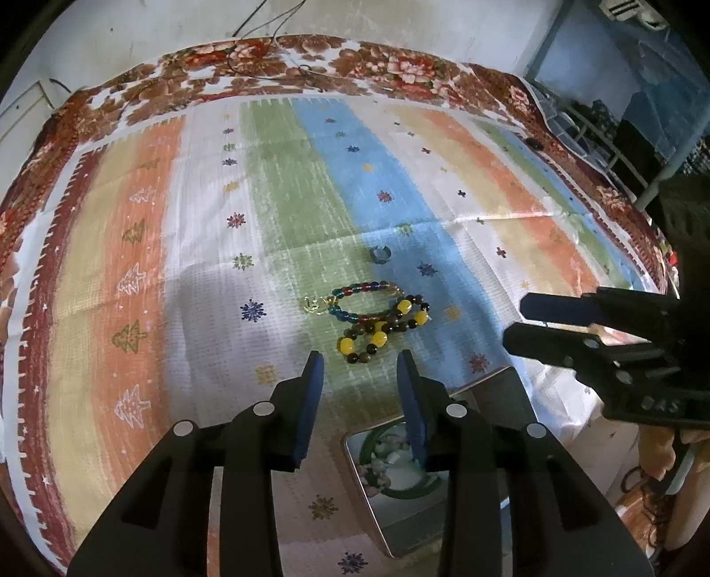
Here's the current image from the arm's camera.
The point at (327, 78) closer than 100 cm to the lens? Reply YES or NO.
YES.
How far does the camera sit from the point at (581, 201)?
Roughly 57.4 cm from the viewpoint.
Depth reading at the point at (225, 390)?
19.0 cm.
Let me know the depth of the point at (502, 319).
Around 28.4 cm.
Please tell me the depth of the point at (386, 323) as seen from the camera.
That's 24.5 cm.
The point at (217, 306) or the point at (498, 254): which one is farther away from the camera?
The point at (498, 254), it's more distant.
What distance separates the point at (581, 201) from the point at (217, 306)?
roughly 90.3 cm
